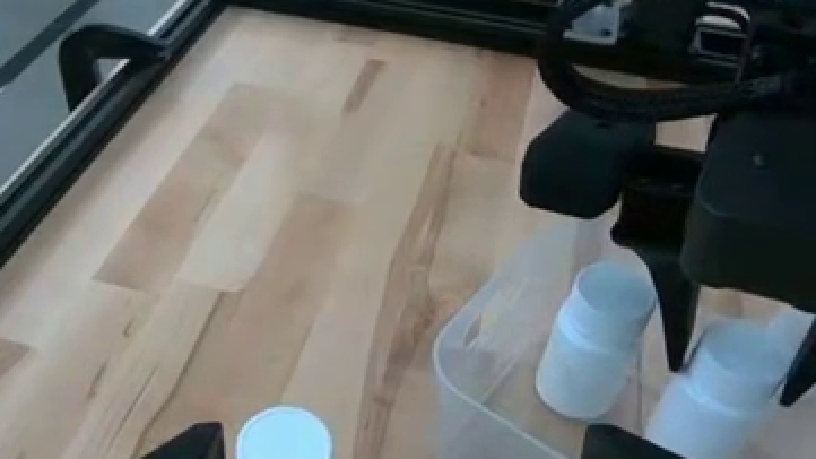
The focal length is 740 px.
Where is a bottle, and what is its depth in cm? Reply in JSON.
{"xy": [584, 374], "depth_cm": 35.1}
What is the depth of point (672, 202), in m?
0.270
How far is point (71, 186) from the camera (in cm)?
49.6
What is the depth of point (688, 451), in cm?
34.4
